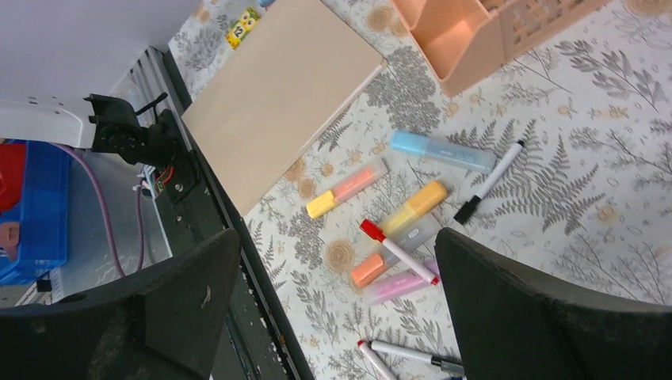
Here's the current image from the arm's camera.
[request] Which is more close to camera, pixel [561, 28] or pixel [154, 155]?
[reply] pixel [561, 28]
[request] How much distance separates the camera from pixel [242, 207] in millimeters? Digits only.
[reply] 523
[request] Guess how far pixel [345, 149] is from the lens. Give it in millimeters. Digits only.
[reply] 456
